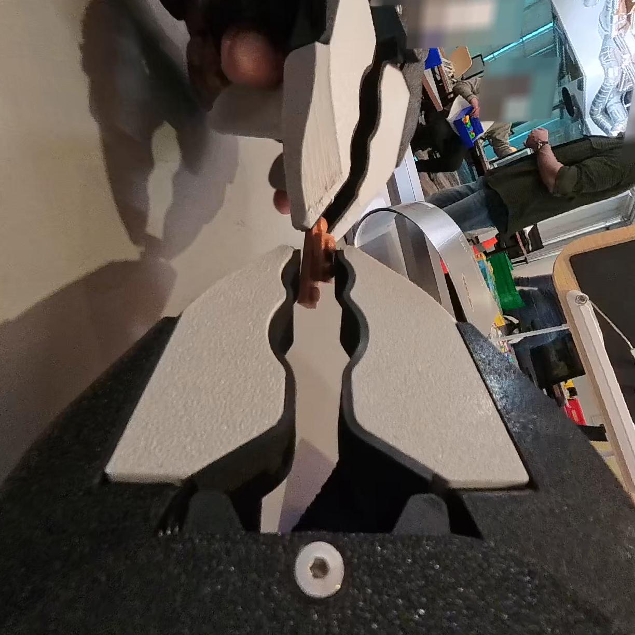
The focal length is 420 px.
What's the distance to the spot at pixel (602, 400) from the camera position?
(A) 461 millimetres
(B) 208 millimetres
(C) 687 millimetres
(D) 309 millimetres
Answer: A
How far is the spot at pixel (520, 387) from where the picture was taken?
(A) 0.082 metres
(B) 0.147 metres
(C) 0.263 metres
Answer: A
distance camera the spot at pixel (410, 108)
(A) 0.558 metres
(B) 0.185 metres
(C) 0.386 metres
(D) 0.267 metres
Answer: B
